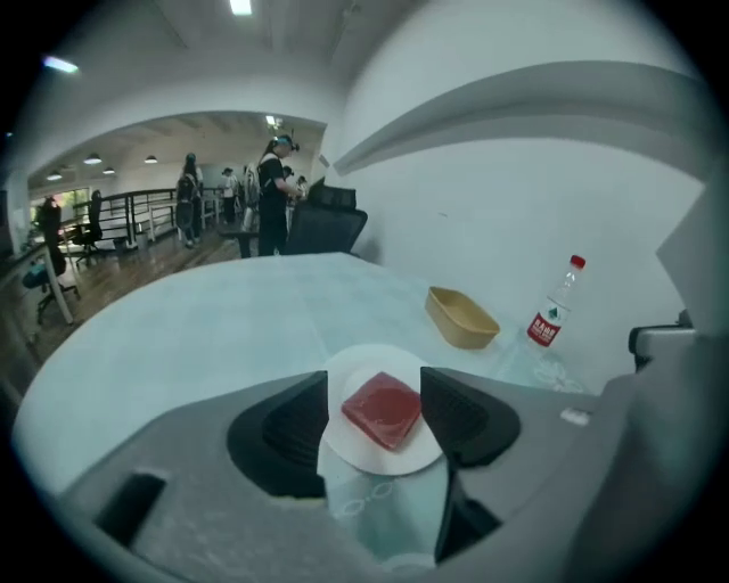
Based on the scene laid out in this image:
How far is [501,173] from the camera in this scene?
41.7cm

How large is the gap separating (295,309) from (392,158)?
1212 mm

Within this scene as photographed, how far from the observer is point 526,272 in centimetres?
39.5

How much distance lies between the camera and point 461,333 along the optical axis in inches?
10.18

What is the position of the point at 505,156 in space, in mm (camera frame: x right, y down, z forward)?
(462, -451, 389)

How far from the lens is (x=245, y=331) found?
20.6 centimetres

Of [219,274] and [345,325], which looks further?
[219,274]

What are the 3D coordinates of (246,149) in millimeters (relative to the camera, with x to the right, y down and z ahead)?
(-3066, -3628, 3104)

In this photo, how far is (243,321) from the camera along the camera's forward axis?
221 millimetres

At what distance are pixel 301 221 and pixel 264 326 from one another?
0.886 m

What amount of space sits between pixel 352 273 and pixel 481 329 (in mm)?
339

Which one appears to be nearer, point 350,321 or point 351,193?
point 350,321

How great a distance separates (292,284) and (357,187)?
1.604 metres

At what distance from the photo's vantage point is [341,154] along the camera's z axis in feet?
5.278

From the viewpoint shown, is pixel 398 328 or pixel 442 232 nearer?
pixel 398 328

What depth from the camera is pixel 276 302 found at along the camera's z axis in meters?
0.281

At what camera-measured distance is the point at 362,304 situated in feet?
1.099
